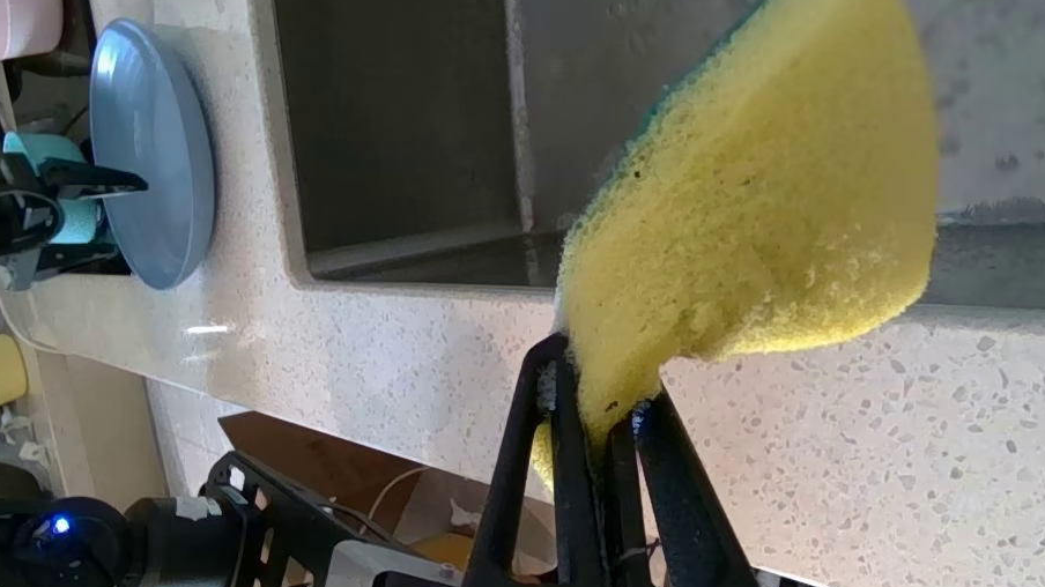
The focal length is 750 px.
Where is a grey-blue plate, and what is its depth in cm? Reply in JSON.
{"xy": [150, 138], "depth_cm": 59.3}
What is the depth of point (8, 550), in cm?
51.1
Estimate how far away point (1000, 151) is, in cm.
37.4
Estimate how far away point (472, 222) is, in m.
0.602
